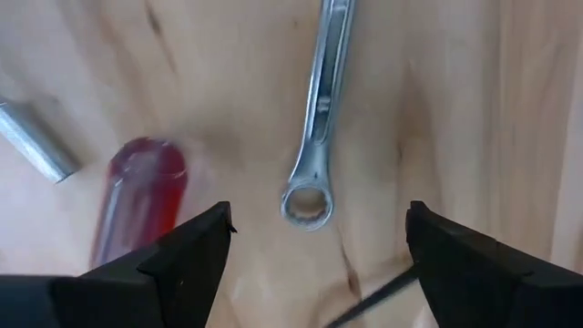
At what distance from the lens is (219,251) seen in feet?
0.300

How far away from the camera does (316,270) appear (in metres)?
0.134

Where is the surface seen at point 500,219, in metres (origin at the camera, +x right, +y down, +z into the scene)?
(0.088, 0.022, 0.124)

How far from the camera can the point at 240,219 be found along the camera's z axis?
124mm

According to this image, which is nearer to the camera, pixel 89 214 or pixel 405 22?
pixel 405 22

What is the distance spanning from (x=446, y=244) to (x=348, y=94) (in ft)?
0.189

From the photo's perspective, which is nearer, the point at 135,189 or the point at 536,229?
the point at 135,189

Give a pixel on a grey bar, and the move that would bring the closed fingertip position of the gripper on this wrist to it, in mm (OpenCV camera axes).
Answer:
(32, 141), offset (-109, -28, 1)

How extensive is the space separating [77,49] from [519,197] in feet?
0.579

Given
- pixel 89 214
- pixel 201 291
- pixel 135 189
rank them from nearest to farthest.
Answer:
1. pixel 201 291
2. pixel 135 189
3. pixel 89 214

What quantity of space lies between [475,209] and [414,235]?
0.147ft

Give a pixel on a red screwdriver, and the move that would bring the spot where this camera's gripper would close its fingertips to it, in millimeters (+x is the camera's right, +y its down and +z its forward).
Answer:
(137,205), offset (-65, -5, -6)

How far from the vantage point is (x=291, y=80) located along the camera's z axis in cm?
10.3

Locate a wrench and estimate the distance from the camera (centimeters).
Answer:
[319,118], 10.5 centimeters

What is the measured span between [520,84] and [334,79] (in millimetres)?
67

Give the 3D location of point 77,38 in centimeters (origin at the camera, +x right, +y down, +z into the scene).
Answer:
(-7.3, -4.3, 9.8)

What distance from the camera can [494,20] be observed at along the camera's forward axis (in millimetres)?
96

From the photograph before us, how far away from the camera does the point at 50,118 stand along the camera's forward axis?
109mm

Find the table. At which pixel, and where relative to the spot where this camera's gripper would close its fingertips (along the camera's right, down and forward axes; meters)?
(456, 108), offset (0.050, -0.040, -0.003)

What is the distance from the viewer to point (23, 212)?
12.3 centimetres

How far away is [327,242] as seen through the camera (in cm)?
12.8
